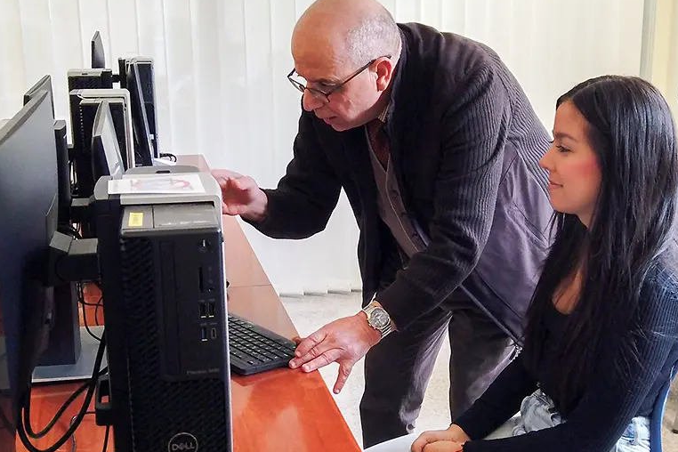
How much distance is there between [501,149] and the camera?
1630mm

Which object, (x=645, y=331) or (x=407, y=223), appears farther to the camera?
(x=407, y=223)

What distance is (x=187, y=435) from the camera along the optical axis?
89cm

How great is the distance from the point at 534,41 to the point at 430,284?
256 centimetres

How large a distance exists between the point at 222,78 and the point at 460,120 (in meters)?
2.13

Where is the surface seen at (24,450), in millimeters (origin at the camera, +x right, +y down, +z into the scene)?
(-442, 316, 1209)

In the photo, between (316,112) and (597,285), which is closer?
(597,285)

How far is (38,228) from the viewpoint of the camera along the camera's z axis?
0.99 m

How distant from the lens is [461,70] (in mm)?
1661

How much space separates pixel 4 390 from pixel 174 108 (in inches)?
114

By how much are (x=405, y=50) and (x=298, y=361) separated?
2.16ft

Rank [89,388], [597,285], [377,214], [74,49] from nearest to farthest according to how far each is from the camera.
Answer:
[89,388], [597,285], [377,214], [74,49]

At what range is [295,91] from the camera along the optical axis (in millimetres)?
3600

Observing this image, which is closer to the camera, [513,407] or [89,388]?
[89,388]

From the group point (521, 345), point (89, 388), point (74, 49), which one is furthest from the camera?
point (74, 49)

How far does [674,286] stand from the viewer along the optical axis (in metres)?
1.28

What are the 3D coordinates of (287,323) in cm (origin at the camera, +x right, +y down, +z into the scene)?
(-10, 19, 167)

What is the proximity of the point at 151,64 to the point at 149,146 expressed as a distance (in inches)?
23.4

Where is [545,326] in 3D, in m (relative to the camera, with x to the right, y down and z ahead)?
(0.36, 0.18, 1.46)

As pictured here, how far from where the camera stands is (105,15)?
342 cm

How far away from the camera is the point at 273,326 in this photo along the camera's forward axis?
1.65m

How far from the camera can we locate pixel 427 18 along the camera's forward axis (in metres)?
3.71

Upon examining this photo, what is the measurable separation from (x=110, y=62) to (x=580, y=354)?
263 cm
